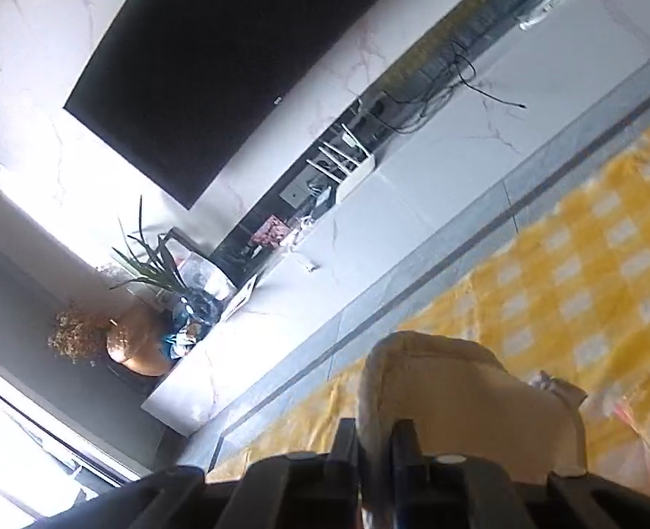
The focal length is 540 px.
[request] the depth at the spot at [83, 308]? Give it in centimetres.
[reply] About 263.0 centimetres.
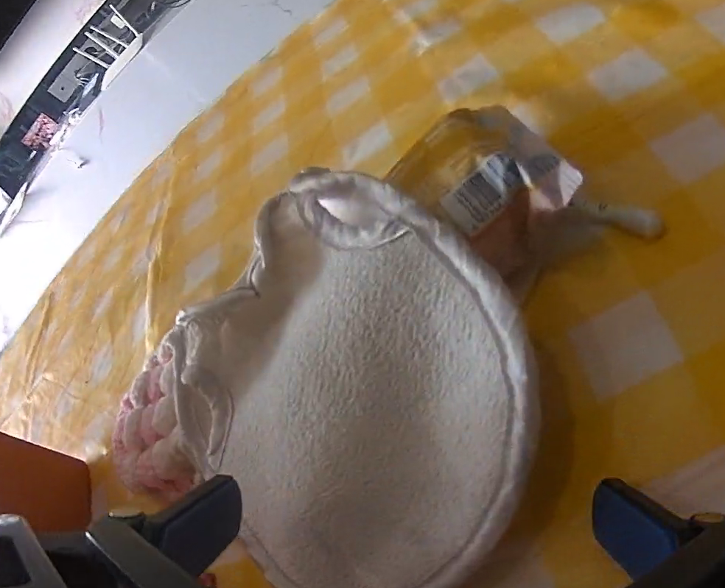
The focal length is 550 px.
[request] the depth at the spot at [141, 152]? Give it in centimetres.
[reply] About 166.7 centimetres.
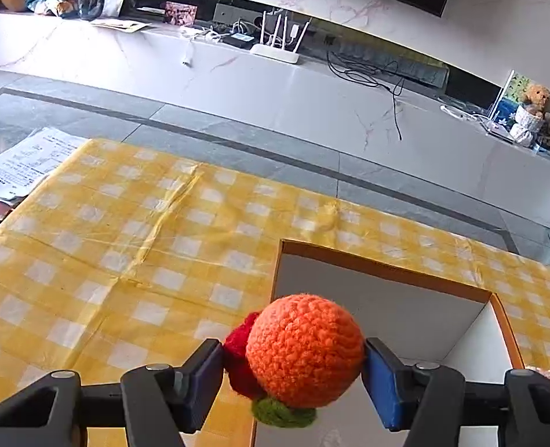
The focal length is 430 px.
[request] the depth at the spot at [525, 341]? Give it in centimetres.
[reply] About 49.2 centimetres.
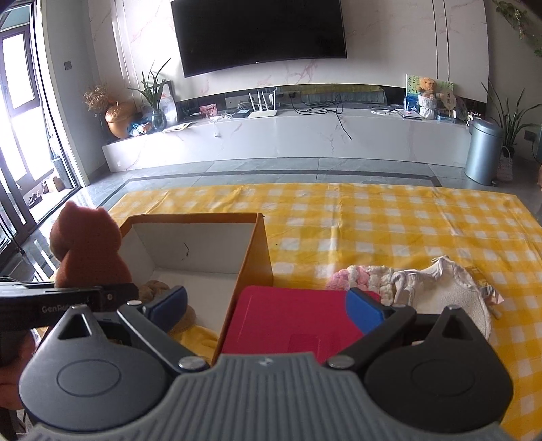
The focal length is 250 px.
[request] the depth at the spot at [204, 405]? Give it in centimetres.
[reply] About 4.2 centimetres.
